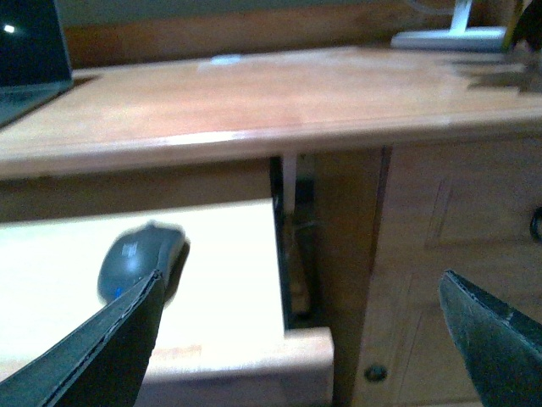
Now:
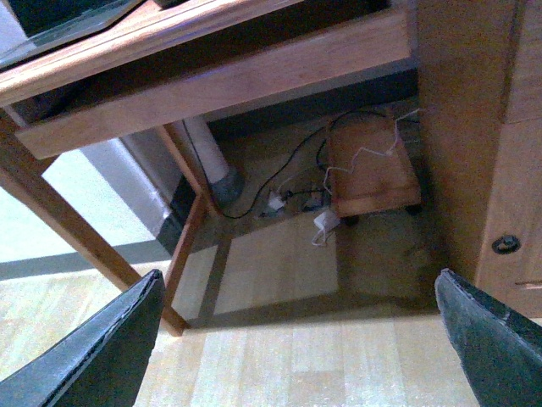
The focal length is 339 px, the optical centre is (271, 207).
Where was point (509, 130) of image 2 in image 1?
[376, 281]
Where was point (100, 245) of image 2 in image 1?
out of view
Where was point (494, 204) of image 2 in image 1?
[366, 339]
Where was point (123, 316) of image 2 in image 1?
on the gripper
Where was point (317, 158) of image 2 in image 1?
hidden
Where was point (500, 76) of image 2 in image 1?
[369, 237]
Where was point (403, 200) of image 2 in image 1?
[294, 305]
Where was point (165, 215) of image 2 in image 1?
hidden
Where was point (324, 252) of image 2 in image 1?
hidden
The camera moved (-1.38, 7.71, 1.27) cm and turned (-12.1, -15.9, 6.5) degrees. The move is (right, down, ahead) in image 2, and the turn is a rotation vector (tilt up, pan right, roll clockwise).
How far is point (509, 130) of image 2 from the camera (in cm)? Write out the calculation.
Match in image 1: (376, 281)
Lens distortion: small
Without the rotation = (376, 281) rotated by (12.1, 15.9, -6.5) degrees = (493, 194)
Shift in y = 194 - 130 = 64 px
Pixels from centre = 194 - 207 = -13 px
Depth = (focal length * move down - pixels from centre * move ahead) / shift = (339 * 7.71 - (-13) * 1.27) / 64 = (2613.69 - (-16.51)) / 64 = 2630.2 / 64 = 41.1 cm
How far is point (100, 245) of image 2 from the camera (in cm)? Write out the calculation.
Match in image 1: out of view, so can't triangulate
Depth by eye: about 71.4 cm
